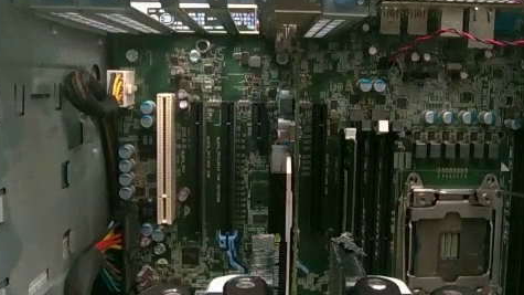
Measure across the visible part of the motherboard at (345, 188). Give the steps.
Real size ~ 26.6 cm
Edge pixels: (134, 211), (514, 170)
Apparent size = sqrt((514 - 134)**2 + (211 - 170)**2) = 382 px
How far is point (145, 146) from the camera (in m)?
0.292
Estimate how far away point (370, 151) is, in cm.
29.6
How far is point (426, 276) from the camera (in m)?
0.306
